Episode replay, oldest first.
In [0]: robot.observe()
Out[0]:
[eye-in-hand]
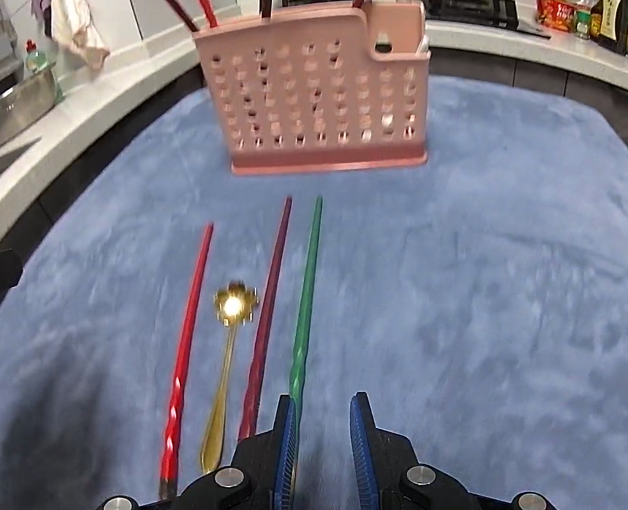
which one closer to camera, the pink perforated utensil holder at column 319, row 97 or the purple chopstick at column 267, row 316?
The purple chopstick is closer.
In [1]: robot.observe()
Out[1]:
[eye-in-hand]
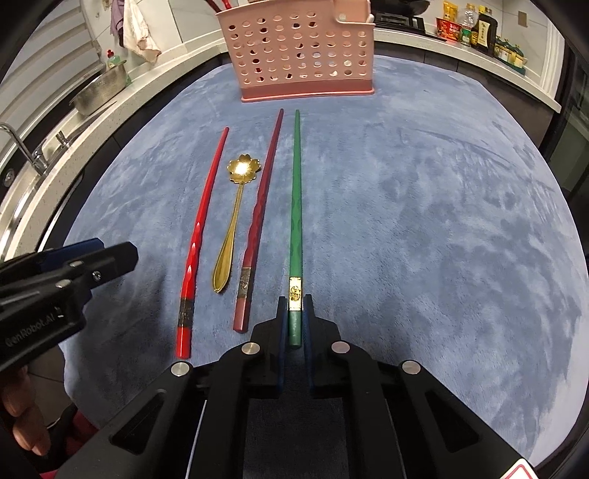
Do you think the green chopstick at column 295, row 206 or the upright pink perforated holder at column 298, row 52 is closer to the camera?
The green chopstick is in front.
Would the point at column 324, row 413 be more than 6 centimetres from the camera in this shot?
Yes
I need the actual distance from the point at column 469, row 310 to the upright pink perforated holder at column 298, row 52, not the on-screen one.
Straight line: 31 centimetres.
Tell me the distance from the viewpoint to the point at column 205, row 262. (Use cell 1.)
I'd say 15 centimetres.
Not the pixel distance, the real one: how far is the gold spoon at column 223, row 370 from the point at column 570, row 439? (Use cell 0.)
~20 centimetres
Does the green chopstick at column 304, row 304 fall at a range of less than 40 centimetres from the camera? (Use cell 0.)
Yes
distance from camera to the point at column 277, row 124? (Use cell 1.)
Roughly 22 centimetres.
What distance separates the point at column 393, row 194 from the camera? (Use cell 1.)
About 16 centimetres.
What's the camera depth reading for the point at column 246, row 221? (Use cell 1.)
16 centimetres or so.
